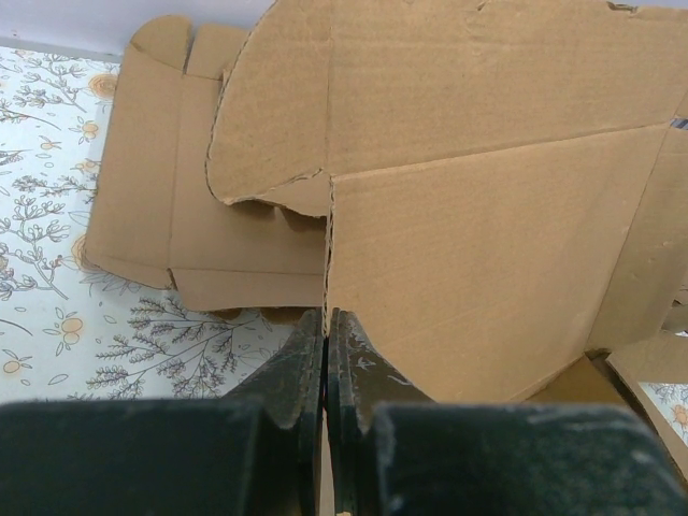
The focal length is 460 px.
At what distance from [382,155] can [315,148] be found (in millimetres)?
28

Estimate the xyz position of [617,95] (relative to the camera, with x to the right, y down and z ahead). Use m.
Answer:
(0.134, -0.080, 0.226)

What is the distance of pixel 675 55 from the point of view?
23.6 centimetres

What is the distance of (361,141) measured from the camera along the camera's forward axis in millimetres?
146

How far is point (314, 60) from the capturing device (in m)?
0.124

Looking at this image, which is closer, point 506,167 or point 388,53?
point 388,53

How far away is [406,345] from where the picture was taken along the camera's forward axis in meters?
0.210

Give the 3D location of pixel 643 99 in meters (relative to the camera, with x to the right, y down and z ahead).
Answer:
(0.156, -0.083, 0.241)

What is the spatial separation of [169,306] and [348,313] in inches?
9.91

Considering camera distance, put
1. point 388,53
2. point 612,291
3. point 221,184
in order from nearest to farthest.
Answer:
point 221,184, point 388,53, point 612,291

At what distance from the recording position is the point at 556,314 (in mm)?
302

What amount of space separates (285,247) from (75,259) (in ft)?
0.535

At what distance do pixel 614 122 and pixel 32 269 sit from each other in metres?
0.384

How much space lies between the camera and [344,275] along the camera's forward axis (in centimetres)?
16.4

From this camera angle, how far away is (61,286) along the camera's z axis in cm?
33.0

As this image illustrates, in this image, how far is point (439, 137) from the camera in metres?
0.167

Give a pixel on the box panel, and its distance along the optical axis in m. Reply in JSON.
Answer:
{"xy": [495, 247], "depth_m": 0.222}

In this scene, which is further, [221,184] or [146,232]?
[146,232]
